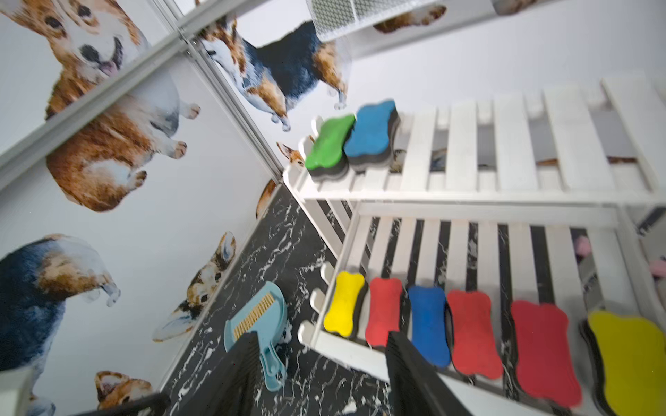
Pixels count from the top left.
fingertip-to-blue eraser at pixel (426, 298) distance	19 cm.
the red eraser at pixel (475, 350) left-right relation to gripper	Right.
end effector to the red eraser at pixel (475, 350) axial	7 cm.
